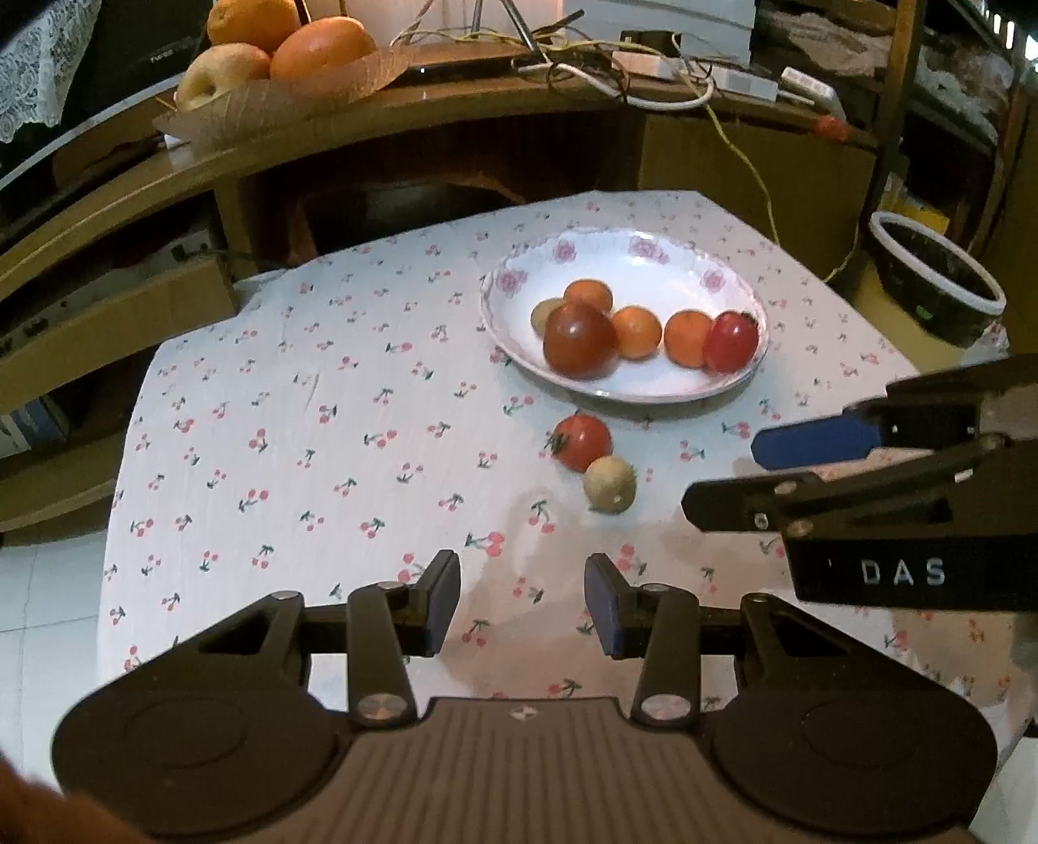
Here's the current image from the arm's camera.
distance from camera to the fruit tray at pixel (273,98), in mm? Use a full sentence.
In camera coordinates, the fruit tray at pixel (273,98) has a depth of 242mm.
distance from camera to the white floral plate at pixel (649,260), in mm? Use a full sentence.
In camera coordinates, the white floral plate at pixel (649,260) has a depth of 333mm.
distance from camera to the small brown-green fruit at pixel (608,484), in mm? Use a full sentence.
In camera coordinates, the small brown-green fruit at pixel (608,484) has a depth of 215mm.
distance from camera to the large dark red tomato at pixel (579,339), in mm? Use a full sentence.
In camera coordinates, the large dark red tomato at pixel (579,339) has a depth of 248mm.
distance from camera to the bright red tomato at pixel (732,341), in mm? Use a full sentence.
In camera coordinates, the bright red tomato at pixel (732,341) has a depth of 235mm.
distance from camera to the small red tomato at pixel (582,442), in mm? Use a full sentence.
In camera coordinates, the small red tomato at pixel (582,442) has a depth of 228mm.
